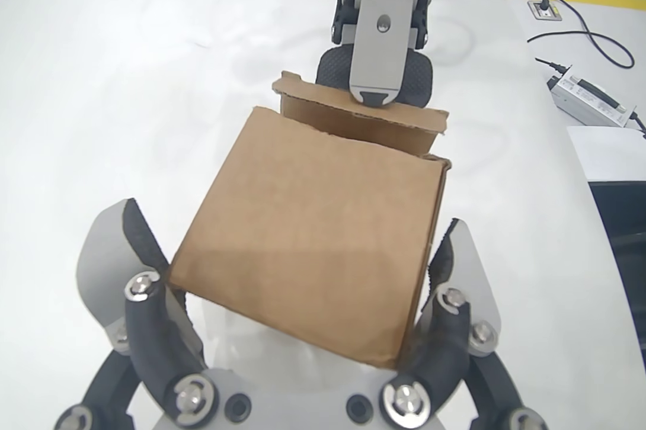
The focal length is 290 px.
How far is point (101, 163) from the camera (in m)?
0.209
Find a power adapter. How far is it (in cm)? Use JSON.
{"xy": [587, 98], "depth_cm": 86.0}
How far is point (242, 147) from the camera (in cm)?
11.7
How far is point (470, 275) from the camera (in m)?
0.092
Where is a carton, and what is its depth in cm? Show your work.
Position in the image: (307, 240)
Edges: (202, 202), (425, 267)
Apparent size = √((425 − 202)² + (267 − 202)²) = 232 px
True size ≈ 8.4 cm
Distance = focal length × true size / apparent size = 290 × 8.4 / 232 = 10.5 cm
